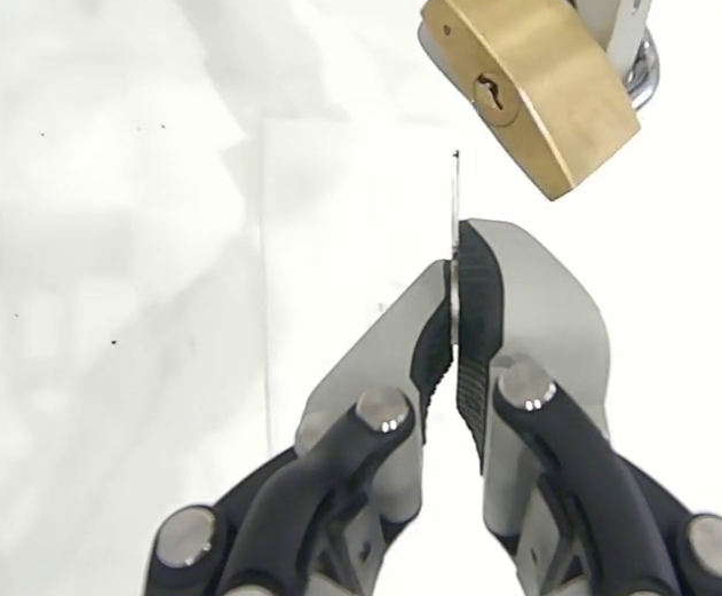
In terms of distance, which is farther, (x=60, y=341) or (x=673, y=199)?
(x=673, y=199)

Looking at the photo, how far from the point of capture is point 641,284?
392 millimetres

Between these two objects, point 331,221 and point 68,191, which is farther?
point 331,221

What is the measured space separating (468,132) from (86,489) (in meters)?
0.291

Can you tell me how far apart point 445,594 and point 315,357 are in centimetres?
19.9

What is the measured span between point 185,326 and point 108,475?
87 mm

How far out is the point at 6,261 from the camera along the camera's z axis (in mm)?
266

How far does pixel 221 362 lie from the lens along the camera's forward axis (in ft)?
0.996

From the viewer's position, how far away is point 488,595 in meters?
0.387

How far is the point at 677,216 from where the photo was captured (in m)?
0.396

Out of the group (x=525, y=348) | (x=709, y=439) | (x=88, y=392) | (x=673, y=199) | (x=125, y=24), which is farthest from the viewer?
(x=709, y=439)

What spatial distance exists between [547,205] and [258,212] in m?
0.191

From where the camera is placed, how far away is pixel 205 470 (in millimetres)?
311

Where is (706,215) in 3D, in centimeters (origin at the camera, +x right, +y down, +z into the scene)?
(28.4, -6.6, 40.8)

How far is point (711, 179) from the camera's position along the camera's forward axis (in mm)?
403

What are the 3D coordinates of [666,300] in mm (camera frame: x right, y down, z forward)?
(244, 3, 404)

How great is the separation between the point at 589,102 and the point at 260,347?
9.37 inches

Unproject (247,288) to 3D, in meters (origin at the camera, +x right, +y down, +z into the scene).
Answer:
(-0.059, -0.005, 0.301)

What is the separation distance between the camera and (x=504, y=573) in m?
0.388

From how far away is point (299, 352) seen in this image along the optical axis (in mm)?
312

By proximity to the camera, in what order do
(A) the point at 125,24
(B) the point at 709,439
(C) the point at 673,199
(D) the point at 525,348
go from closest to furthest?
(D) the point at 525,348 → (A) the point at 125,24 → (C) the point at 673,199 → (B) the point at 709,439

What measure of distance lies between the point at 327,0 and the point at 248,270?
0.153 metres

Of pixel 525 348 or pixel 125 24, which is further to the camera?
pixel 125 24
